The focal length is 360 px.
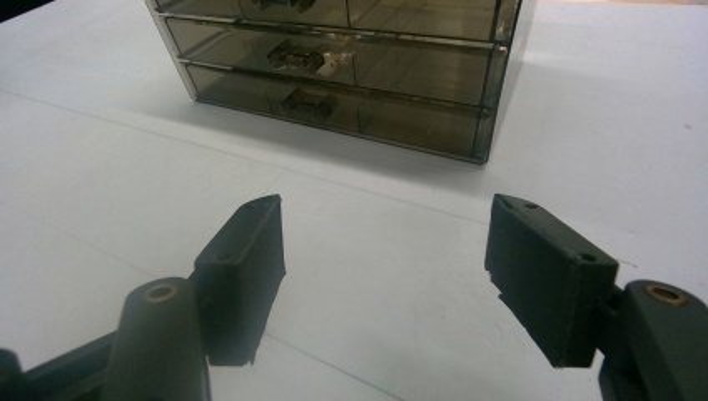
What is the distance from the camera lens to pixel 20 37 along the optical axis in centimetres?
44.0

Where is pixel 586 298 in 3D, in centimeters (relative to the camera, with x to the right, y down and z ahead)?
(4.4, 1.9, 6.9)

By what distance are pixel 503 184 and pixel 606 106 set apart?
104 mm

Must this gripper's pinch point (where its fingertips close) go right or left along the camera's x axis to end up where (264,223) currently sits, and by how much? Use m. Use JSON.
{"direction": "left", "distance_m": 0.030}

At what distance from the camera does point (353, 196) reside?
20.7 centimetres

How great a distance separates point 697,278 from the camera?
15.4cm

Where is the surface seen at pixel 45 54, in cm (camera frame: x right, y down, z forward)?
(-34.1, -16.2, 40.0)

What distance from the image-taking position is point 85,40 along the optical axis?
1.372 ft

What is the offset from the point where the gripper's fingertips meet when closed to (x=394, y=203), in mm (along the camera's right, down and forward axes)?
(14, -5, 88)

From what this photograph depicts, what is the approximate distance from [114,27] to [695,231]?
0.570 meters

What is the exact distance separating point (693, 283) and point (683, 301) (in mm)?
128

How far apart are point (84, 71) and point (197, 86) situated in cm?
17.9

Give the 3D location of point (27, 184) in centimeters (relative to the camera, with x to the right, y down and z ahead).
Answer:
(-22.2, -1.0, 24.6)

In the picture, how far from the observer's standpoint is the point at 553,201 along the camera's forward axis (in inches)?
7.43

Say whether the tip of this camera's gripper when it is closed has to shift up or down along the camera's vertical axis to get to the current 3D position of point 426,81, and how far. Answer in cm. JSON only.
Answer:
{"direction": "up", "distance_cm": 6.9}

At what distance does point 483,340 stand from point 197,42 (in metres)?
0.250

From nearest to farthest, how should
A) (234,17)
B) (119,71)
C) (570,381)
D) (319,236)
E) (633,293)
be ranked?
(633,293) → (570,381) → (319,236) → (234,17) → (119,71)

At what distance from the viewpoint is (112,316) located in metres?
0.170

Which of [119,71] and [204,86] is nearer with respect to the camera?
[204,86]

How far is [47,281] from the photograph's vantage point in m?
0.188

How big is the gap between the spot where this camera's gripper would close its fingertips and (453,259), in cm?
7.4

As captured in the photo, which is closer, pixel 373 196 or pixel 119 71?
pixel 373 196

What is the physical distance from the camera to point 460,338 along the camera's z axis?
0.483 feet

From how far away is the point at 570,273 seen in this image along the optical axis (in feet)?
0.227

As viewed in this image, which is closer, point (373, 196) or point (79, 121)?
point (373, 196)

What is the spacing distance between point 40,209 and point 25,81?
22.3 cm

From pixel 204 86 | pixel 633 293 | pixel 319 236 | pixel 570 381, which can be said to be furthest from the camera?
pixel 204 86
